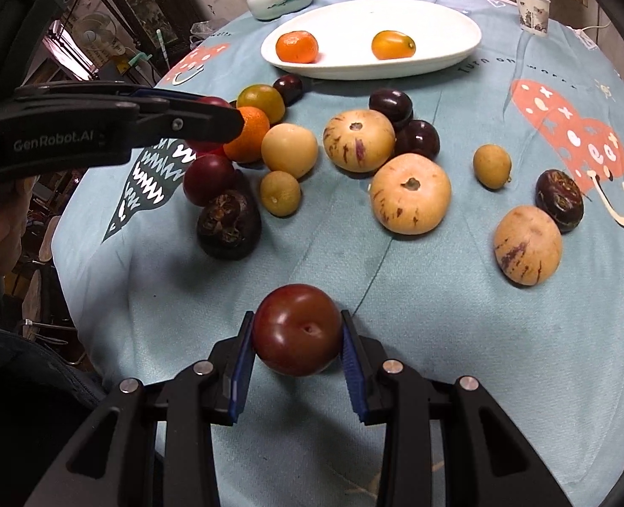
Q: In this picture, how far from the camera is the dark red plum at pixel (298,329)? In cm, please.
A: 9.3 cm
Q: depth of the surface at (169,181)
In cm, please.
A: 21.6 cm
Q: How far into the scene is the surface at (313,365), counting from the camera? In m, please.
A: 0.093 m
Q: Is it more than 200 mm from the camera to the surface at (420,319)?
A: no
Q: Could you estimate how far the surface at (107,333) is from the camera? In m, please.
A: 0.171 m
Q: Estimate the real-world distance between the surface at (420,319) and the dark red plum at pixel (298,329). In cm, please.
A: 6.6 cm
